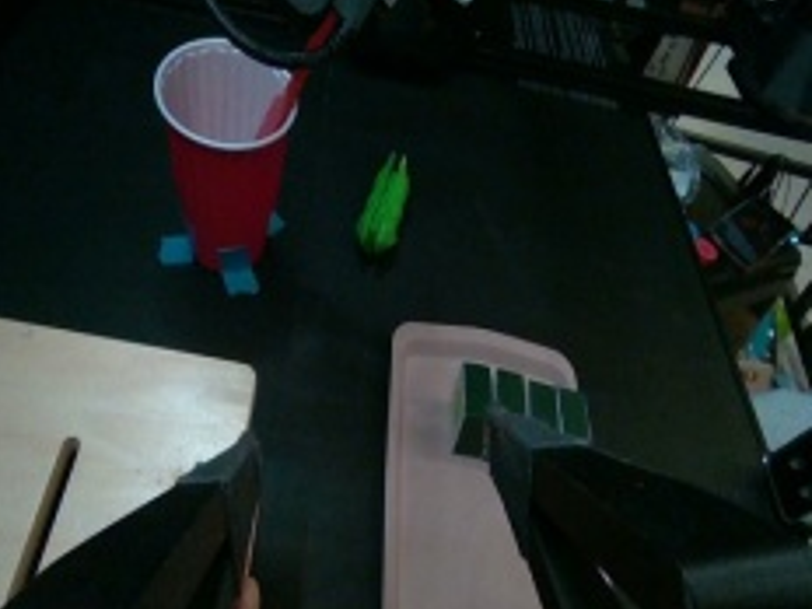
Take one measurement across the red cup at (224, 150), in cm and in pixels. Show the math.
Actual size: about 8.2 cm
Edges: (174, 162), (283, 138)
Apparent size = sqrt((283 - 174)^2 + (162 - 138)^2) = 112 px
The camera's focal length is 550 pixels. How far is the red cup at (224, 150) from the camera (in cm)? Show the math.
Distance from the camera = focal length * actual size / apparent size = 550 * 8.2 / 112 = 40.3 cm
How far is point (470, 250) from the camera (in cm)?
54.3
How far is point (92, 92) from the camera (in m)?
0.58
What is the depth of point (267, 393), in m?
0.43
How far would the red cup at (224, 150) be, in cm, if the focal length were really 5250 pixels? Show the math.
Distance from the camera = focal length * actual size / apparent size = 5250 * 8.2 / 112 = 384.4 cm
